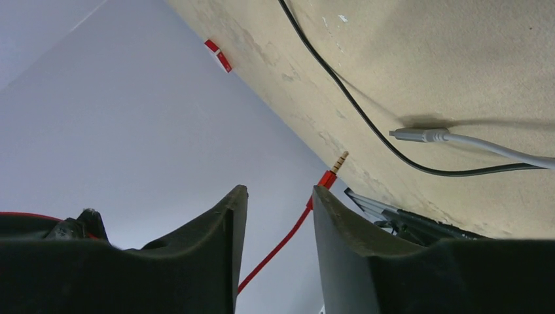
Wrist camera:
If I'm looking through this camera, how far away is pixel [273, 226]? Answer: about 706 millimeters
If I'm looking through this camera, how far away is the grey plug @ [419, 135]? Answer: about 190 millimeters
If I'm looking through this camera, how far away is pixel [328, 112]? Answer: about 353 millimeters
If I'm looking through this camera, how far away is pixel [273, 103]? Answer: about 590 millimeters
